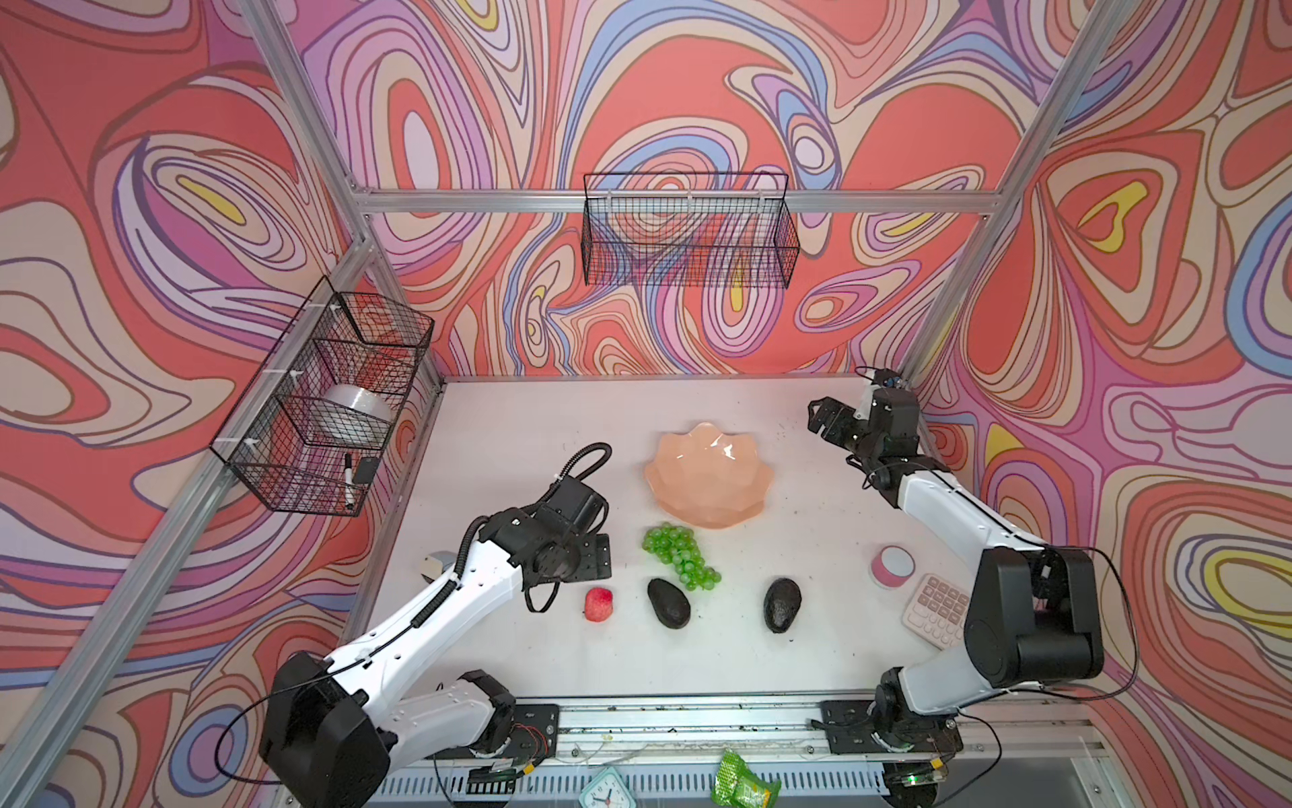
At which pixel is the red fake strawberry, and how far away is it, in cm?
(597, 607), 82.5 cm
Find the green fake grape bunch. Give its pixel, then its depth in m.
(677, 546), 0.900 m
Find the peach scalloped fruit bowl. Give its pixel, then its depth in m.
(711, 479), 1.033 m
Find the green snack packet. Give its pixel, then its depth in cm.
(735, 785), 70.1 cm
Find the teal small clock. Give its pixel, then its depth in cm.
(608, 788), 68.5 cm
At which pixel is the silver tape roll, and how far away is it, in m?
(357, 413), 0.710 m
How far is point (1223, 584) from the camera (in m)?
0.582
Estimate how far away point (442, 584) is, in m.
0.487
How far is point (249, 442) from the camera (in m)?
0.636
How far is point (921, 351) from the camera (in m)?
1.210
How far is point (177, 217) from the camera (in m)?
0.591
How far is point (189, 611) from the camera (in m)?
0.597
